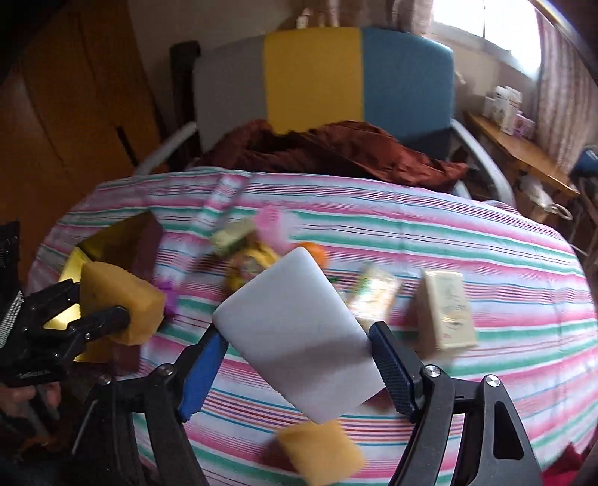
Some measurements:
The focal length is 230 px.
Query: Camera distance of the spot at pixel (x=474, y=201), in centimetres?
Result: The camera is 37.4 centimetres from the spot at pixel (x=474, y=201).
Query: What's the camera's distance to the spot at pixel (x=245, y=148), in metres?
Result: Approximately 0.579 metres.
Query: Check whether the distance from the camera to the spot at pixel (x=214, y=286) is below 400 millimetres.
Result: Yes
